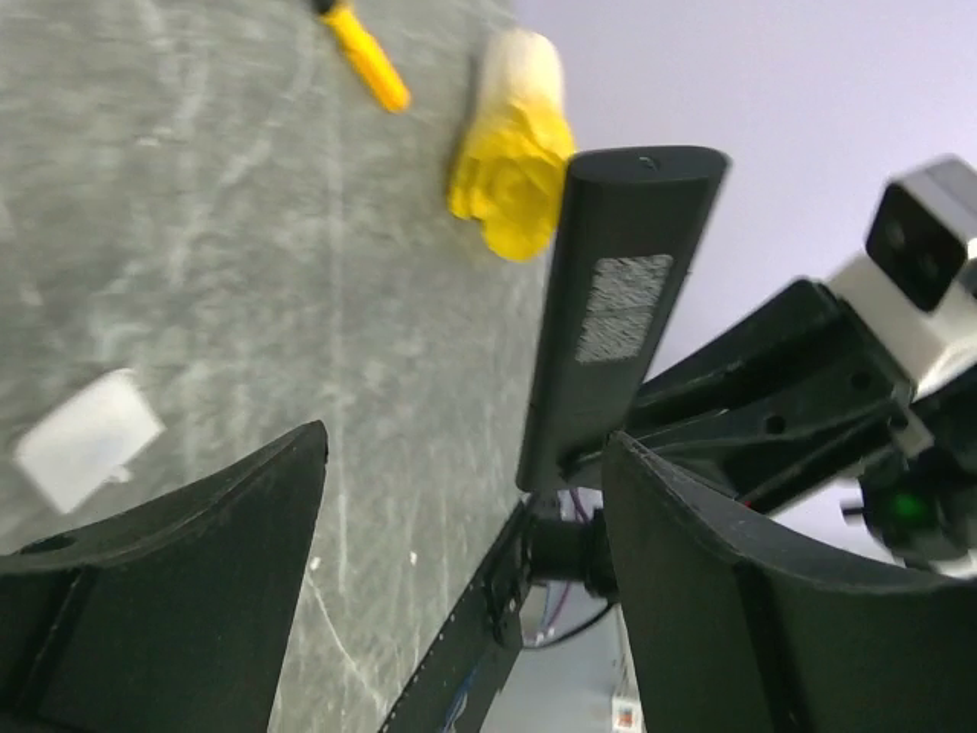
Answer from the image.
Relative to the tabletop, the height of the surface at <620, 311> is one hundred ninety-three millimetres.
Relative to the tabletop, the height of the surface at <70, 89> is zero millimetres.
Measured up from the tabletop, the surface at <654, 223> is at two hundred seven millimetres.
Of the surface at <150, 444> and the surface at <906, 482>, the surface at <150, 444> is lower.
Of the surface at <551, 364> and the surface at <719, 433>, the surface at <719, 433> is higher.
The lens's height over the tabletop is two hundred thirty-one millimetres.
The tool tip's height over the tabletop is one hundred sixty-three millimetres.
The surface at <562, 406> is one hundred sixty-seven millimetres above the tabletop.
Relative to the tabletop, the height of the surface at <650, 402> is one hundred ninety-one millimetres.
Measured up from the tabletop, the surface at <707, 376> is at two hundred thirteen millimetres.
